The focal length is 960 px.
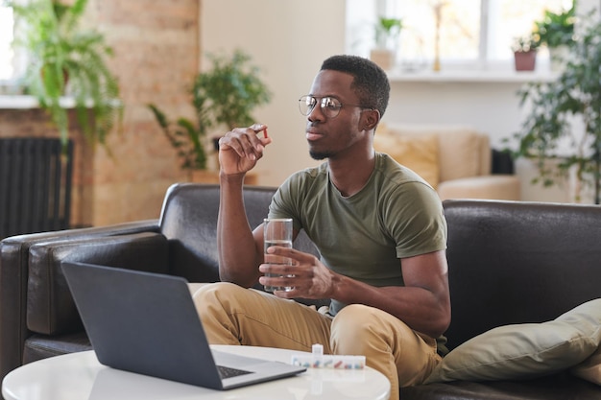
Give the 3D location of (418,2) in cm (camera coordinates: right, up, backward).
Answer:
(83, 139, -674)

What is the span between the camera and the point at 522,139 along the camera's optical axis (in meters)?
5.42

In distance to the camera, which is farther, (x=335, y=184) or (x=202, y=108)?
(x=202, y=108)

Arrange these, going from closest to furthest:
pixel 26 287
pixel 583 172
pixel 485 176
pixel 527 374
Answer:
pixel 527 374
pixel 26 287
pixel 583 172
pixel 485 176

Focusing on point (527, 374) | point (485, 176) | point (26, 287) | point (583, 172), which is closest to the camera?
point (527, 374)

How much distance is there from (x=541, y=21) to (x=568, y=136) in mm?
845

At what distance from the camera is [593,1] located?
5.44m

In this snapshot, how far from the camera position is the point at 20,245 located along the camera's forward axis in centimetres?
269

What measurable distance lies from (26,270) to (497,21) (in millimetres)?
4582

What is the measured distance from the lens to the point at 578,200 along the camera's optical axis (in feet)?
17.0

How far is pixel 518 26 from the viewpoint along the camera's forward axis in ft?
21.1

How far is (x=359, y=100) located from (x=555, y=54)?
396 cm

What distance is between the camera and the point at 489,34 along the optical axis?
653 centimetres

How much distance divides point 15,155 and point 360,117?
344cm

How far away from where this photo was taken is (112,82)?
18.5 ft

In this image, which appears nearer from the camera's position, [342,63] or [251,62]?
[342,63]

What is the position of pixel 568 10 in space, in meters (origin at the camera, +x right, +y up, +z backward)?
(1.68, 1.19, -6.00)

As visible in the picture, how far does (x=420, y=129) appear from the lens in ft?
20.2

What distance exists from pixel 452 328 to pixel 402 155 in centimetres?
346

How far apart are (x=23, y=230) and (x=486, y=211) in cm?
358

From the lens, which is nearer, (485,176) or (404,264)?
(404,264)

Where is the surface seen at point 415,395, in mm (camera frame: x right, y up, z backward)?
(255, -435, -2129)

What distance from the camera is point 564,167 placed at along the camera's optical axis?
5250 mm
